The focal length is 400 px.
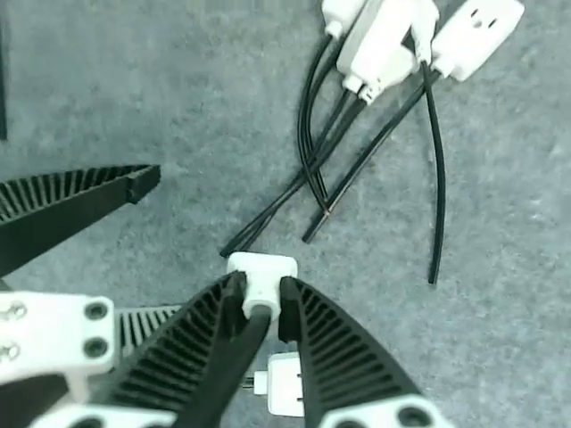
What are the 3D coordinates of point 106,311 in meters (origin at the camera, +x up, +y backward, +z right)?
(-0.025, -0.103, -0.048)

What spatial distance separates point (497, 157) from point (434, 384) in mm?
131

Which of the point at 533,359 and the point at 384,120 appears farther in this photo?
the point at 384,120

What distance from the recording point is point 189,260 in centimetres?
25.4

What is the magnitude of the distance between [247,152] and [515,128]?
15.9 centimetres

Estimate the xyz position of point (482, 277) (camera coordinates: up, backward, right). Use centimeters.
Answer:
(-3.5, -22.1, 10.2)

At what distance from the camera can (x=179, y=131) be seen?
27.0 cm

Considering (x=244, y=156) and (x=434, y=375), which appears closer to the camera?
(x=434, y=375)

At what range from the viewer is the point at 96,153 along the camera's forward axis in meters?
0.279

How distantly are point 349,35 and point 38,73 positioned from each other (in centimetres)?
23.0

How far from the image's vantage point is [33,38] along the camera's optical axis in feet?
1.008

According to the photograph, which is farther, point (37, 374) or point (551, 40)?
point (551, 40)

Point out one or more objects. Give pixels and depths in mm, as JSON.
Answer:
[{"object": "white two-prong plug", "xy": [260, 268], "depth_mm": 129}]

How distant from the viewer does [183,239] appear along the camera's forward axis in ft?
0.843

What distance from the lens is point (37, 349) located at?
8.8cm

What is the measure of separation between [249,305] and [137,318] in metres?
0.033

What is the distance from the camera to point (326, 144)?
9.62 inches

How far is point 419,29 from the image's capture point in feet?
0.755
